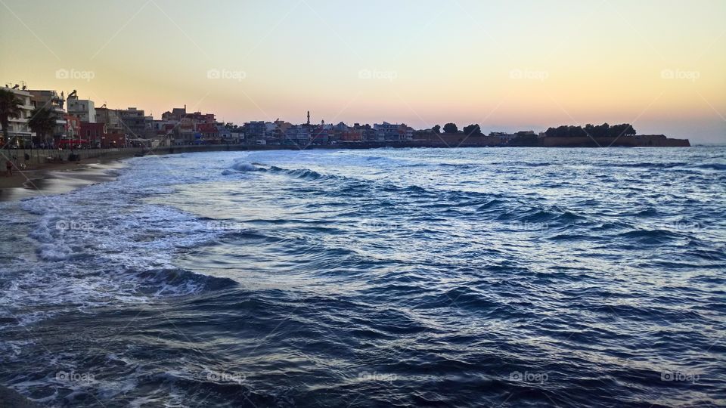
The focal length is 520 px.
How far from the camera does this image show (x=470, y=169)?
174 feet

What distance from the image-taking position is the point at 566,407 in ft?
16.8

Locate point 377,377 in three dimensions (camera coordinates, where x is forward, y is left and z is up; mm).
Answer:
(5676, -162, -1910)

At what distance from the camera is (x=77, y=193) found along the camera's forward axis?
25672mm

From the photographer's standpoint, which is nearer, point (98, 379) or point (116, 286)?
point (98, 379)

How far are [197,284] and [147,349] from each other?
9.98 ft

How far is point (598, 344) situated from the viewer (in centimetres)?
672

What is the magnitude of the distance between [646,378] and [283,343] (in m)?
4.27

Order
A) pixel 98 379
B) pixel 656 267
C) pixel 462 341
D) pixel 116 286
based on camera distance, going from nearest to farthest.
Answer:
pixel 98 379
pixel 462 341
pixel 116 286
pixel 656 267

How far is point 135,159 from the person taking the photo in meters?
76.5

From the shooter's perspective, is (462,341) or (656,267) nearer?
(462,341)

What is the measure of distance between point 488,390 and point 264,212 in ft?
51.1

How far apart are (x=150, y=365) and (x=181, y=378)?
22.5 inches

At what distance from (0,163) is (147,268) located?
101 feet

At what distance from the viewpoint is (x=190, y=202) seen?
906 inches

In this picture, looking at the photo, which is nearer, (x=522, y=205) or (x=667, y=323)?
(x=667, y=323)

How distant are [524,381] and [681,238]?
11.4m

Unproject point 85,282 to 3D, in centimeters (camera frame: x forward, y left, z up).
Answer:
(917, 494, -139)

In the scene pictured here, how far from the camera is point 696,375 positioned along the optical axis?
588 cm

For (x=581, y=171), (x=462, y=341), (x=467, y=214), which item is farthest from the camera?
(x=581, y=171)

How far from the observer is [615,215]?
19094 mm

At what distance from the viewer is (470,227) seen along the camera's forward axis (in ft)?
54.9

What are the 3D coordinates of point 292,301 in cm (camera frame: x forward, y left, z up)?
(838, 115, -159)
